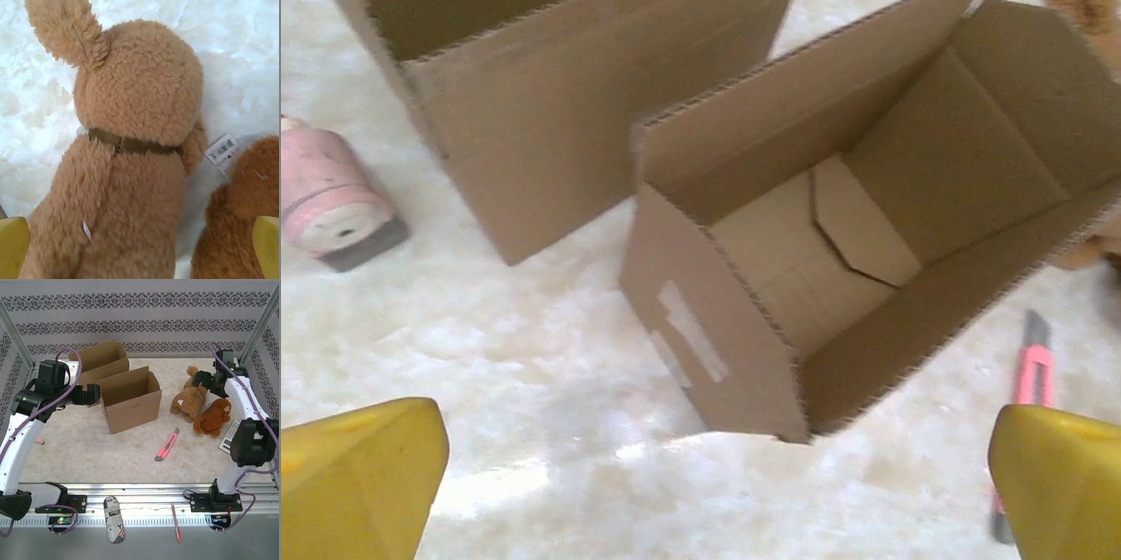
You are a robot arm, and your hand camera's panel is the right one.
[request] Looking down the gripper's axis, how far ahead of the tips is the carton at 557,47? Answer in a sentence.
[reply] Looking down the gripper's axis, the fingertips are behind the carton at 557,47 by 7.0 inches.
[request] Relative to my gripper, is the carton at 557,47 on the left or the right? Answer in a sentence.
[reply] In this image, the carton at 557,47 sits on the gripper's left.
